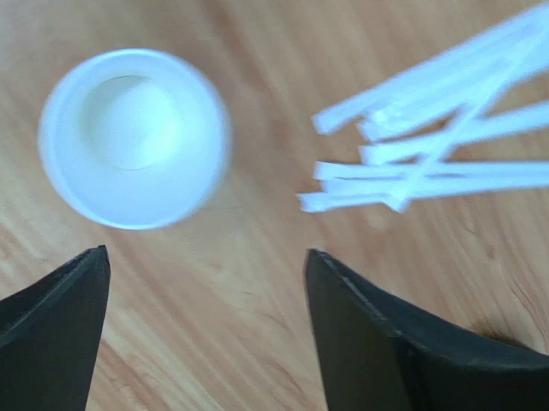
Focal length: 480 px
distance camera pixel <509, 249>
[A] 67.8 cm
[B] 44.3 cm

B

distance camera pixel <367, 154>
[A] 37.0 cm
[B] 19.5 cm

A

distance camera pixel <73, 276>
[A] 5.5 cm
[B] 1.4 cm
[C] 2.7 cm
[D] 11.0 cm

D

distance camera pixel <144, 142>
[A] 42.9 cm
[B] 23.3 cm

B

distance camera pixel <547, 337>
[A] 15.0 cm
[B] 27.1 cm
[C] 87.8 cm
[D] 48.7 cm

D

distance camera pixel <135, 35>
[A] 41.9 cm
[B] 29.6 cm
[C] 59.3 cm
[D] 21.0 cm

B

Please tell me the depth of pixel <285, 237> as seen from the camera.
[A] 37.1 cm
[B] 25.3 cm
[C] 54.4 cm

A

